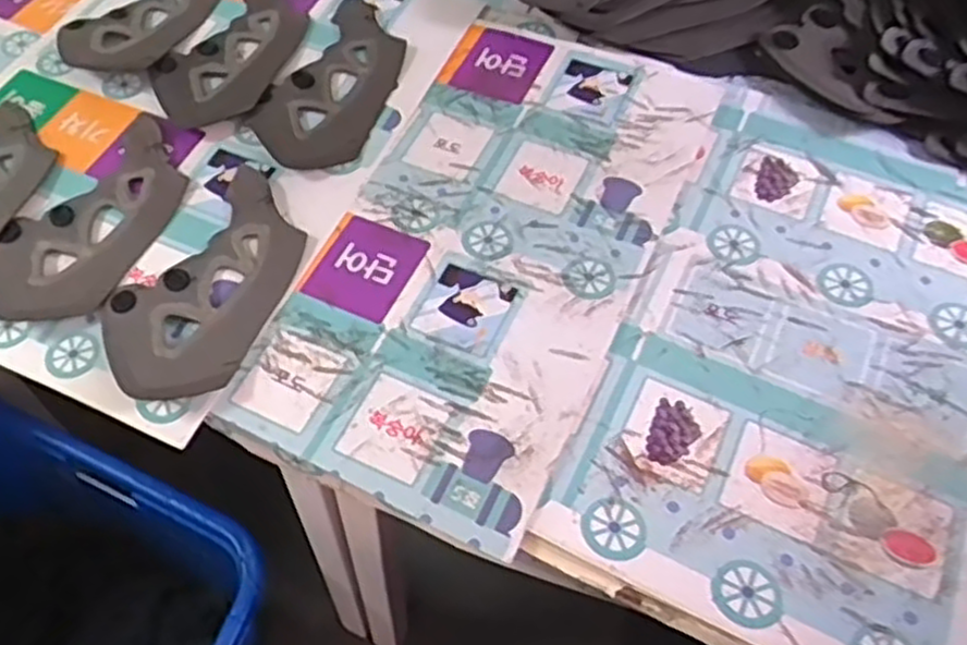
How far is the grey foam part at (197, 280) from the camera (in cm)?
61.8
